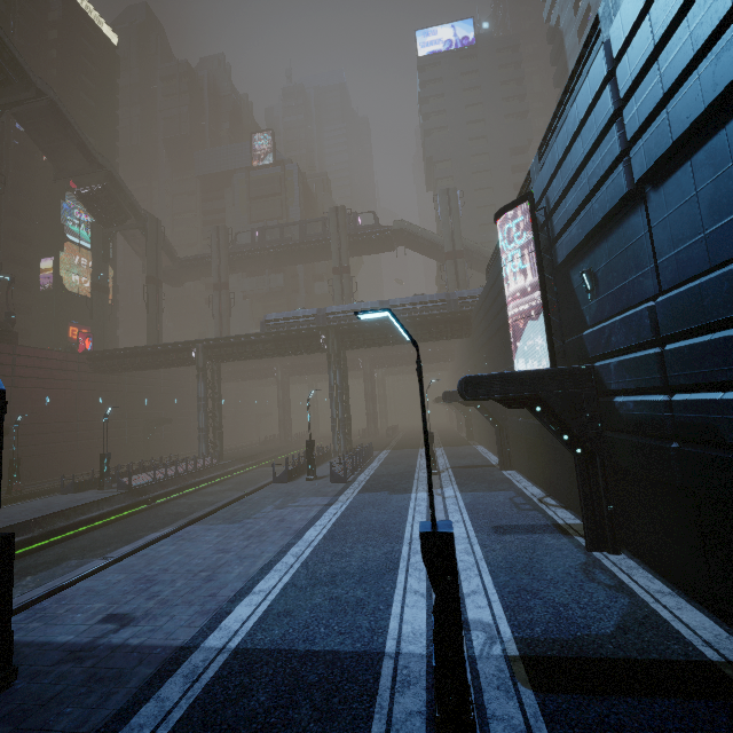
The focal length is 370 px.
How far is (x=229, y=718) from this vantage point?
5.20 meters

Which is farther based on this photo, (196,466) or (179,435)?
(179,435)

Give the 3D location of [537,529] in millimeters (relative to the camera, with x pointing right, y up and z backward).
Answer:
(5438, -5184, -11641)

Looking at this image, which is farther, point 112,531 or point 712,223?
point 112,531

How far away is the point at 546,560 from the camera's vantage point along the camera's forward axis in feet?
30.9

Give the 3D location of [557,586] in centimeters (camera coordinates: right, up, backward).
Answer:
(421, -486, -809)

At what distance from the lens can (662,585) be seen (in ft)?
25.6

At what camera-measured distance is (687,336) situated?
669 cm

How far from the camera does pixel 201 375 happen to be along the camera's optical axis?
36.7 m

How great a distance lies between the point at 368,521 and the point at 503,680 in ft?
28.1

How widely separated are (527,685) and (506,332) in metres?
17.5

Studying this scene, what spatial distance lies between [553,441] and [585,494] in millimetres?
4188

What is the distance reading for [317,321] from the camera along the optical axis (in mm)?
34156

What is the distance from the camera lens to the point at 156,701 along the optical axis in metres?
5.62

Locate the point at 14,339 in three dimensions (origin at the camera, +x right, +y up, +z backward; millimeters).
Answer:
(-30930, 2364, -32188)

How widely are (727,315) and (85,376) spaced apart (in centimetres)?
4753

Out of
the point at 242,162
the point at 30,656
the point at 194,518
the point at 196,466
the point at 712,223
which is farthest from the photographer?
the point at 242,162

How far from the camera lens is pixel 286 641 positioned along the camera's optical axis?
6.85m

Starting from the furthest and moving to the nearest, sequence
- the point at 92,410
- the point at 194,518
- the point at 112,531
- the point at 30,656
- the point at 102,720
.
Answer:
the point at 92,410, the point at 112,531, the point at 194,518, the point at 30,656, the point at 102,720

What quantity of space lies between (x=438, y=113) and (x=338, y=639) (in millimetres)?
74326

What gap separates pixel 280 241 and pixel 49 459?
3516cm

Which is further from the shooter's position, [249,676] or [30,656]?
[30,656]

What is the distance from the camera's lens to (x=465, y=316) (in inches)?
1273
